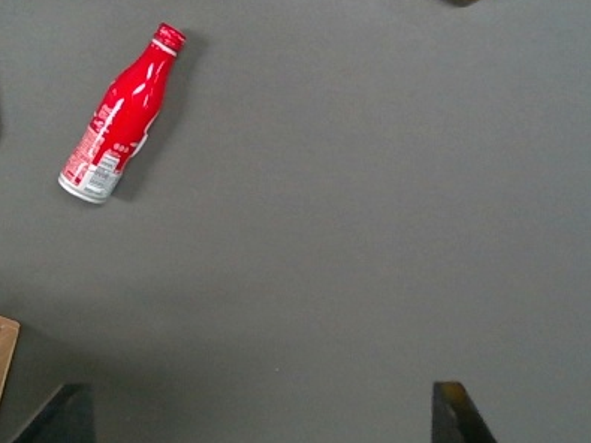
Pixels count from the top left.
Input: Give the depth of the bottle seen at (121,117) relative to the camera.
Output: About 539 millimetres.
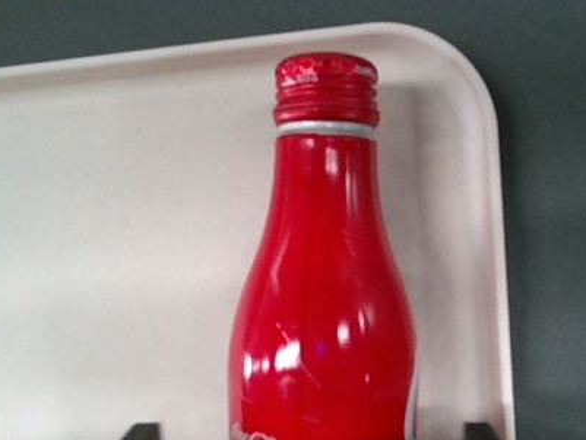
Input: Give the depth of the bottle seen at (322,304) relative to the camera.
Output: About 143 millimetres.
